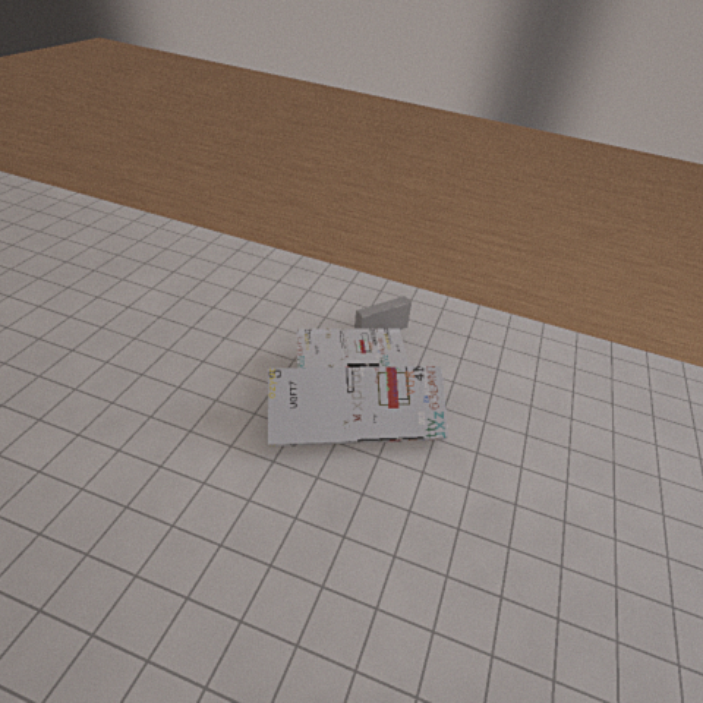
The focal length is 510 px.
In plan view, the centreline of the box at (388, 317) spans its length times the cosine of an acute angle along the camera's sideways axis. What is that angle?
31°.

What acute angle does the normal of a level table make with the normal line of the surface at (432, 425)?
32°.

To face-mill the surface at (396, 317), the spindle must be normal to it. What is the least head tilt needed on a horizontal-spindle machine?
0°.

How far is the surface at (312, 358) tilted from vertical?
90°.

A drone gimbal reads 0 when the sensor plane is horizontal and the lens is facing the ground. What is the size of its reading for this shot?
49°.

